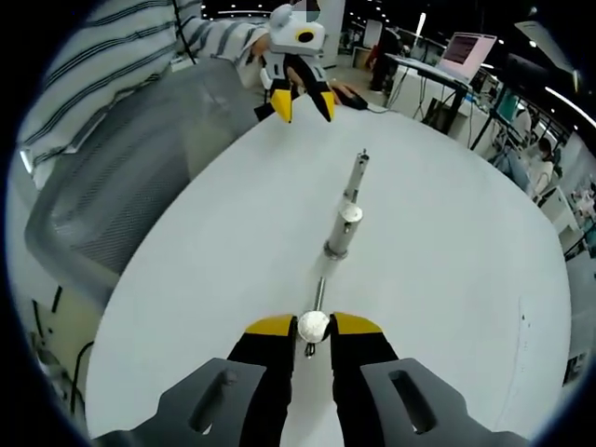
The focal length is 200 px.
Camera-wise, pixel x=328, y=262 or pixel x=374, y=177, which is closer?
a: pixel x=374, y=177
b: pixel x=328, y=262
b
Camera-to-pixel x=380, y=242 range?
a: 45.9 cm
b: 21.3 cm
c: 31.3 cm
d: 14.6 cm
b
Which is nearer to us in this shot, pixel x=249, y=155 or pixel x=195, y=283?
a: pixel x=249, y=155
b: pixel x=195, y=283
b
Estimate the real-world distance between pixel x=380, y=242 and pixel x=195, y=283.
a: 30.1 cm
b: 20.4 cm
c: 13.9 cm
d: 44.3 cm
b
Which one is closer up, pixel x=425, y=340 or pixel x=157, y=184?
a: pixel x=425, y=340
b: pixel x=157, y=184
a
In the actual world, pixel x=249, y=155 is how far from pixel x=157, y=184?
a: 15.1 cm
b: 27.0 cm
a
